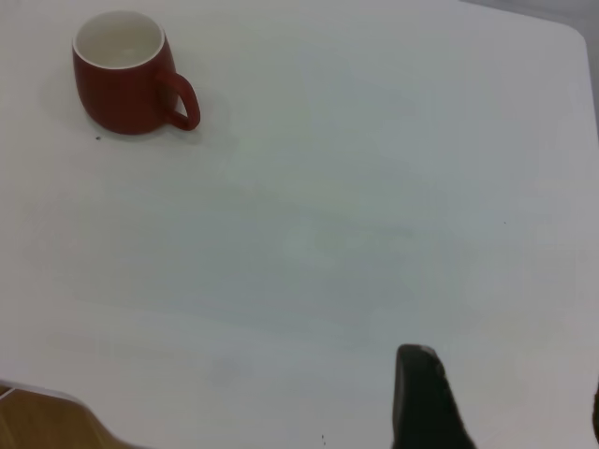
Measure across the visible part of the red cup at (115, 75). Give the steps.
True span ≈ 9.2 cm
Endpoints: (76, 80), (175, 68)
Span in pixels = √((175 − 76)² + (80 − 68)²) = 100 px
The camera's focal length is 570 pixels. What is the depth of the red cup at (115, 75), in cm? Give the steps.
Depth = focal length × true span ÷ span in pixels = 570 × 9.2 ÷ 100 = 52.4 cm
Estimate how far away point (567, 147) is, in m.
0.626
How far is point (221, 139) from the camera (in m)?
0.591
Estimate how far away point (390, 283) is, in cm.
52.3
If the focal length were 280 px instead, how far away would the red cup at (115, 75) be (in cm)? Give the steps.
Depth = focal length × true span ÷ span in pixels = 280 × 9.2 ÷ 100 = 25.8 cm
